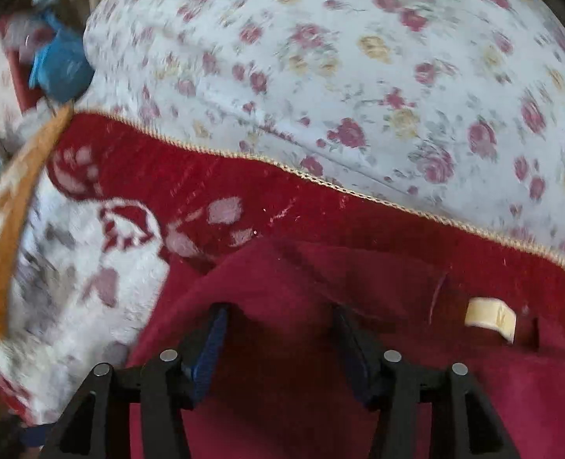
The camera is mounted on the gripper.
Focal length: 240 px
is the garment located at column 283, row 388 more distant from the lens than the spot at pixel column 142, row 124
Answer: No.
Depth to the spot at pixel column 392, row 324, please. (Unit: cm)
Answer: 11.1 cm.
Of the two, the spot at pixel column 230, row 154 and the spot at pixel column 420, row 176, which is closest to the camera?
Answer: The spot at pixel column 420, row 176.
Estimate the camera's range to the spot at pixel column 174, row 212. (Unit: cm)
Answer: 22.3 cm.
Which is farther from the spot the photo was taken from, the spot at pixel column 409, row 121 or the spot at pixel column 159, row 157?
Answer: The spot at pixel column 159, row 157.
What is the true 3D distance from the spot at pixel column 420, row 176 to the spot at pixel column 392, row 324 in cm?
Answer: 12.4 cm.
